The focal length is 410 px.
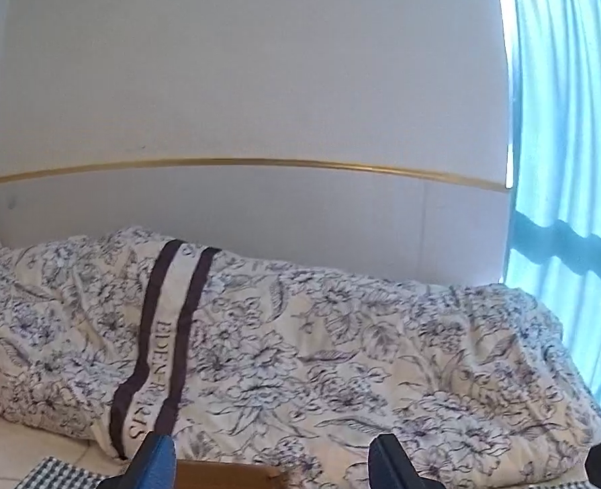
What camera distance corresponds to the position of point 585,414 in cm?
63.5

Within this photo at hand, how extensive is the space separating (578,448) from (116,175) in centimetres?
157.9

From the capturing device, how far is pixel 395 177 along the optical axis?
54.36 inches

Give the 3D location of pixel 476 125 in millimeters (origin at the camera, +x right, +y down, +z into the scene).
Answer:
(623, -451, 1352)

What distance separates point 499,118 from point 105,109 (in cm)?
142.9

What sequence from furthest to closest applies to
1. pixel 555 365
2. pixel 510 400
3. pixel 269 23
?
pixel 269 23 → pixel 555 365 → pixel 510 400

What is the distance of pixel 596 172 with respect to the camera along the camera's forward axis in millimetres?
1394

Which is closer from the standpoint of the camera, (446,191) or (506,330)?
(506,330)

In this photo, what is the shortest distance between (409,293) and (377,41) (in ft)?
2.994

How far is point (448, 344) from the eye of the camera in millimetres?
848

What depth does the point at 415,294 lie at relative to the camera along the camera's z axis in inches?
38.97

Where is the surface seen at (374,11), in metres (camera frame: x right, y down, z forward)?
(0.275, -0.863, 1.321)

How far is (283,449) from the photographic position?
623 mm

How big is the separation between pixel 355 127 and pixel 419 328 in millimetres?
758

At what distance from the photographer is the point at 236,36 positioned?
4.450 ft

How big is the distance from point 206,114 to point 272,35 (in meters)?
0.374

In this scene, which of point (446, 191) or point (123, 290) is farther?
point (446, 191)

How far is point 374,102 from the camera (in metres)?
1.361

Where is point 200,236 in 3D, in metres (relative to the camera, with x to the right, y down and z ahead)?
(-0.343, -0.035, 1.408)

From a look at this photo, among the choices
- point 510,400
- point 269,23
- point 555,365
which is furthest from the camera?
point 269,23

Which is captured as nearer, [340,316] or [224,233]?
[340,316]

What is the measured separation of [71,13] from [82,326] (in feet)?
4.483

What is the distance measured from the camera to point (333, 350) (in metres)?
0.881
